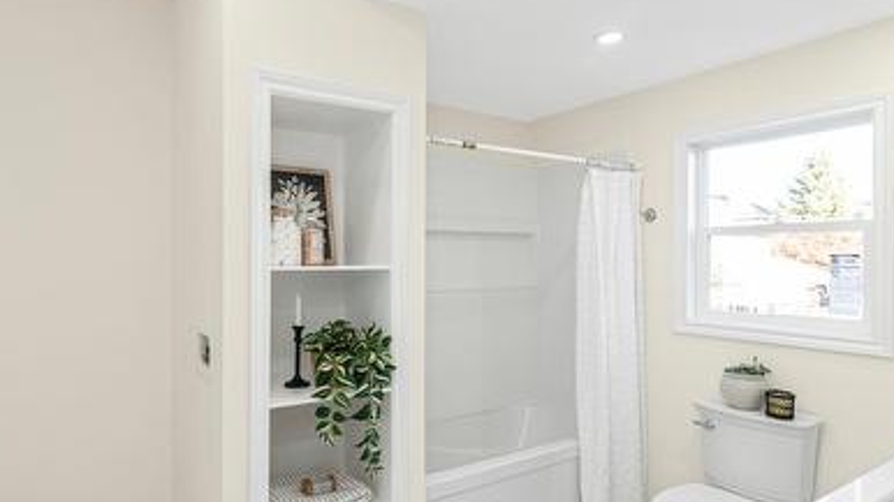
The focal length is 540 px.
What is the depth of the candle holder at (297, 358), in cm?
192.6
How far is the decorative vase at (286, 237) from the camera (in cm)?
180.1
